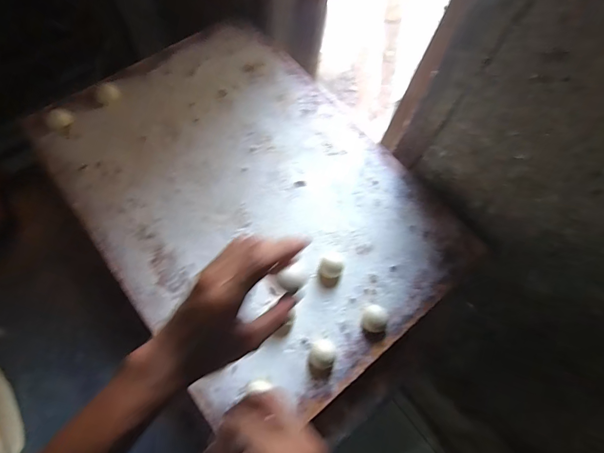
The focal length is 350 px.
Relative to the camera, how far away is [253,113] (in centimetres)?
57.7

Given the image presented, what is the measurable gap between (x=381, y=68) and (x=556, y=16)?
35.73 inches

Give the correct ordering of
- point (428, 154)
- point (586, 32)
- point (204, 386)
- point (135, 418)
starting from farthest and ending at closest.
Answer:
point (428, 154), point (204, 386), point (586, 32), point (135, 418)

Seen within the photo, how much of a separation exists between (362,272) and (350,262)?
20 millimetres

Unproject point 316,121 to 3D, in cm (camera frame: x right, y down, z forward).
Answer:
(2.3, -17.3, 57.6)

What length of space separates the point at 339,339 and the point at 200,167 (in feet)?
1.04

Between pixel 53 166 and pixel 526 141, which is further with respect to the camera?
pixel 53 166

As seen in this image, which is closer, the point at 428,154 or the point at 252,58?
the point at 428,154

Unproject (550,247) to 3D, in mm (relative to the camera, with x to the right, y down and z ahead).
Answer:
(317, 27, 466)

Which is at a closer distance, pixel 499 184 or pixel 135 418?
pixel 135 418

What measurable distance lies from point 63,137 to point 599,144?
2.267 feet

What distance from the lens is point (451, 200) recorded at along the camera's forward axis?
55.7 centimetres

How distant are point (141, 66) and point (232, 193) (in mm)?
306

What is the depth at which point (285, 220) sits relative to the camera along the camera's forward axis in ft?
1.65

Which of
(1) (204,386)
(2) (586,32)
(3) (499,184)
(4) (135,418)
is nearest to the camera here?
(4) (135,418)

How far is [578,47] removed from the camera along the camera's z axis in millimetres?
330

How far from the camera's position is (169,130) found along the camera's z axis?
553mm

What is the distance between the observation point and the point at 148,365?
274 millimetres

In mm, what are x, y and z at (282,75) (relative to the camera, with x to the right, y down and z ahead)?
(-36, -265, 615)

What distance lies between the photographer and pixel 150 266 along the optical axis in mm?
462

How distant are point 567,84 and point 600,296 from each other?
27.8 centimetres

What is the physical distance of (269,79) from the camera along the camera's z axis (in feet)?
2.00

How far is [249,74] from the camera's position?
2.004ft
